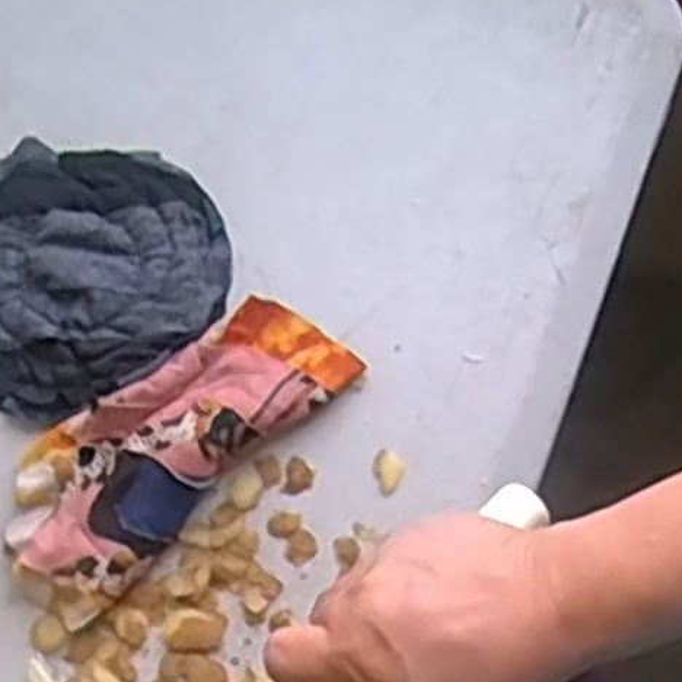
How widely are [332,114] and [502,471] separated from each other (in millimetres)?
208

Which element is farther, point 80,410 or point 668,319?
point 668,319

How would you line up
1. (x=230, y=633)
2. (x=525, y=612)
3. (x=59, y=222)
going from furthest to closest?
(x=59, y=222) → (x=230, y=633) → (x=525, y=612)

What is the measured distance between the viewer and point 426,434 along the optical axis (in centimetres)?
54.9

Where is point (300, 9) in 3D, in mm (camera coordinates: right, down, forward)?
(-21, -177, 619)

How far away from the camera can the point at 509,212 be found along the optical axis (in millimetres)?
578

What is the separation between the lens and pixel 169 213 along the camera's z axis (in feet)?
1.933

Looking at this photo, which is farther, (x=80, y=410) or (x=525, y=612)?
(x=80, y=410)

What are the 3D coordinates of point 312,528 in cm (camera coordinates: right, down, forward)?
(-1.3, 8.9, 54.4)

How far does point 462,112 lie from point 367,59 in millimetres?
59

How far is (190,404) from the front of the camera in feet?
1.817

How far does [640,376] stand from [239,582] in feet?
2.628

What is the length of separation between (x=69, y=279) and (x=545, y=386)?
241mm

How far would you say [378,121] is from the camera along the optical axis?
59.9 cm

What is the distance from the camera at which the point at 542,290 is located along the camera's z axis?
0.564m

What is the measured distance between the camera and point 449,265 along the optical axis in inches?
22.51

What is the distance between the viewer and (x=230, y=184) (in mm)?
596

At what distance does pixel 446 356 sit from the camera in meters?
0.559

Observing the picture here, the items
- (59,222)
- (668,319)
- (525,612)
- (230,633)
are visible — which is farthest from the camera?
(668,319)

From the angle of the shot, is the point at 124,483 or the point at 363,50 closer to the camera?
the point at 124,483

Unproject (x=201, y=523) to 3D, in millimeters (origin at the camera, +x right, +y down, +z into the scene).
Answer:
(-66, 87, 549)

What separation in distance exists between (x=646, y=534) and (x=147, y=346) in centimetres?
27.9

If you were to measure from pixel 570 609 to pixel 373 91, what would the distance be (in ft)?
1.045
